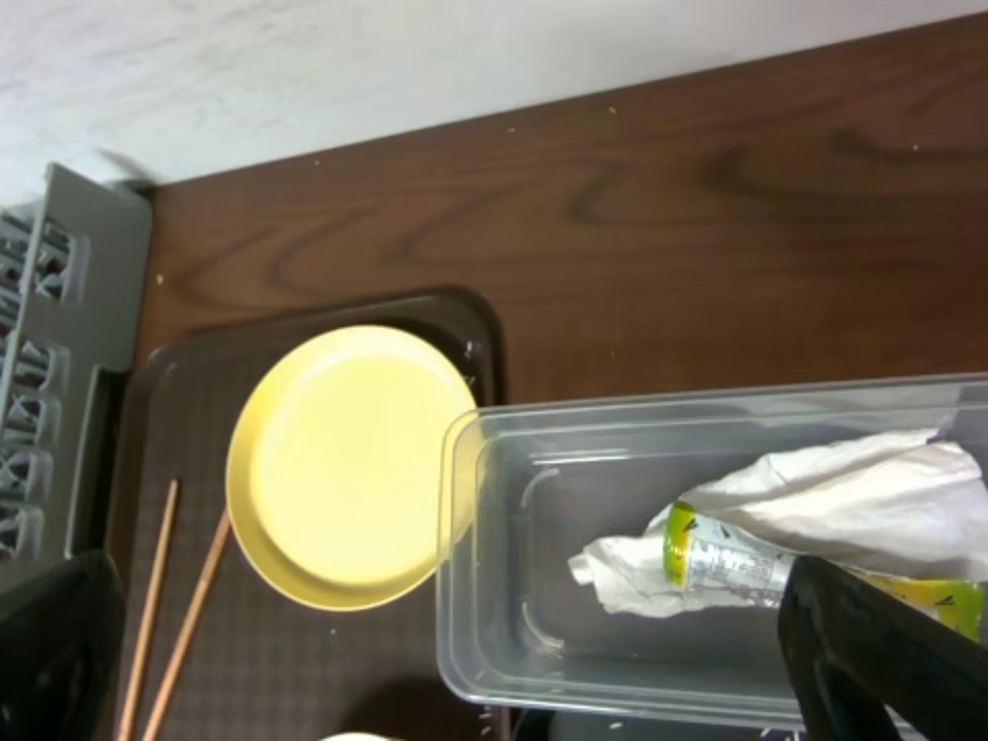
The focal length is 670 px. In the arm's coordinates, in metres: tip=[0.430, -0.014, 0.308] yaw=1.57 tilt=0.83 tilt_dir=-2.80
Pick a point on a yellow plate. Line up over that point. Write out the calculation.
Yellow plate: pixel (355, 408)
Going straight down, the gripper lands at: (636, 607)
Gap right in the picture ≈ -0.178 m
Gap up in the picture ≈ 0.130 m
Picture right, in the arm's axes = (cos(yaw), sin(yaw)) = (cos(1.57), sin(1.57)) = (0.001, 1.000)
Picture up, in the arm's axes = (-sin(yaw), cos(yaw)) = (-1.000, 0.001)
Move = gap right * picture right + gap up * picture up = -0.178 * (0.001, 1.000) + 0.130 * (-1.000, 0.001) = (-0.130, -0.178) m
Goal = tip + move = (0.430, -0.014) + (-0.130, -0.178) = (0.300, -0.192) m
Length of the move = sqrt((-0.130)^2 + (-0.178)^2) = 0.220 m
Lined up to begin with (within 0.02 m)? 0.220 >= 0.02, so no
